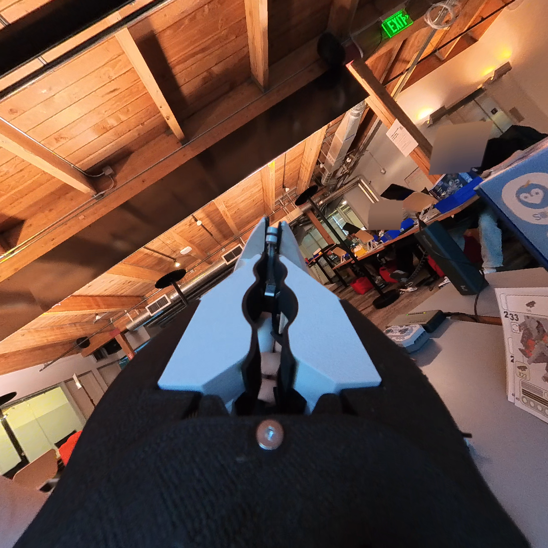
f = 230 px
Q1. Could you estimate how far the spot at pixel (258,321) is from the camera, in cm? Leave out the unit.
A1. 20.3

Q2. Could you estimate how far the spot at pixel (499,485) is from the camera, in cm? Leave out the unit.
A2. 20.2

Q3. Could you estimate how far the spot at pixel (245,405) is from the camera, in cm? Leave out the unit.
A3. 15.8

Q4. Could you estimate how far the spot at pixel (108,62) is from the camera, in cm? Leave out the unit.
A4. 201.2

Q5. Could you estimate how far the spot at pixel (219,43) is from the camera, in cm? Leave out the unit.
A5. 243.1

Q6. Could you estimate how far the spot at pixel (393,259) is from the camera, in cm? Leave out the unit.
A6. 358.0

